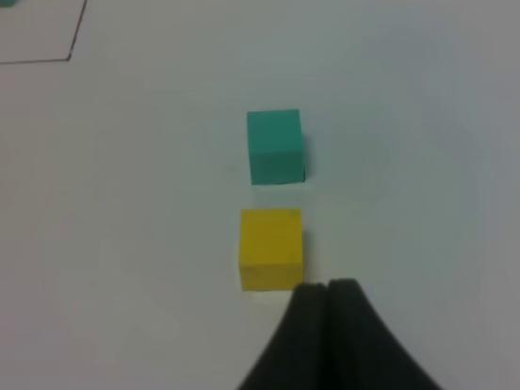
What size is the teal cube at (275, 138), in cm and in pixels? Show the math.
True size: about 5.5 cm
Endpoints: (274, 111), (278, 184)
Size in pixels = sqrt((278 - 274)^2 + (184 - 111)^2) = 73 px
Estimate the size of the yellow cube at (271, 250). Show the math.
True size: about 5.4 cm
Endpoints: (271, 209), (271, 289)
Size in pixels = 289 - 209 = 80 px
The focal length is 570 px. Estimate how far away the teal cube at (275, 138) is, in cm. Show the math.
Distance = focal length * true size / size in pixels = 570 * 5.5 / 73 = 42.9 cm
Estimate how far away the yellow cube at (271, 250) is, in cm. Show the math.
Distance = focal length * true size / size in pixels = 570 * 5.4 / 80 = 38.5 cm
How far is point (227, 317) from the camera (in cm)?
37.5
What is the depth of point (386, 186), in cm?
44.5
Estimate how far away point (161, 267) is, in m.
0.395
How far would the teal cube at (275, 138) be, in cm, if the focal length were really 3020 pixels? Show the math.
Distance = focal length * true size / size in pixels = 3020 * 5.5 / 73 = 227.5 cm
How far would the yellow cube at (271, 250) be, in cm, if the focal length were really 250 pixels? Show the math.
Distance = focal length * true size / size in pixels = 250 * 5.4 / 80 = 16.9 cm
